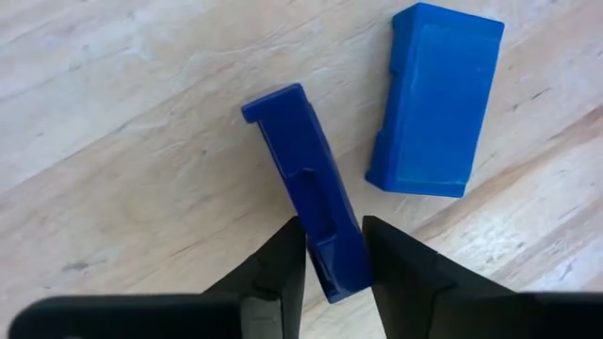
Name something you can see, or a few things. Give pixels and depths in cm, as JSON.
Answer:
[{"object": "narrow dark blue block", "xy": [307, 185], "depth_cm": 7.8}]

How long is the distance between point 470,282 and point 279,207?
7.0 centimetres

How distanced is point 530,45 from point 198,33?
0.130 m

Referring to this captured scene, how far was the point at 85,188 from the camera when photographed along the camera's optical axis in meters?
0.097

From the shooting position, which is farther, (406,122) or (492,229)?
(492,229)

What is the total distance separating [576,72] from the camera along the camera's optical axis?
0.436 ft

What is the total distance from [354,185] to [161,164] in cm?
7.1

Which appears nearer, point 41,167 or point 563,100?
point 41,167

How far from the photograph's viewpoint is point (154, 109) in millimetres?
97

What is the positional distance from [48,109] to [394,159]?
10.9 cm

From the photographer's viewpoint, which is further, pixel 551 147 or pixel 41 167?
pixel 551 147

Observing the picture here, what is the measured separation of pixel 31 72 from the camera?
86 millimetres

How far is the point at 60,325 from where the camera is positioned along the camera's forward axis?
3.6cm

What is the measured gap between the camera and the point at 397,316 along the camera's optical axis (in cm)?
7.7

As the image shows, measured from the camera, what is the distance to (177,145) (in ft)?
0.331

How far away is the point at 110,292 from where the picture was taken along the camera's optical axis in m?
0.108

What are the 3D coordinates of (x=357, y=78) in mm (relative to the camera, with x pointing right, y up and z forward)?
(19, 34, 110)

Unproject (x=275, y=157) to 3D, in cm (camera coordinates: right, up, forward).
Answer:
(-0.7, 0.4, 7.5)
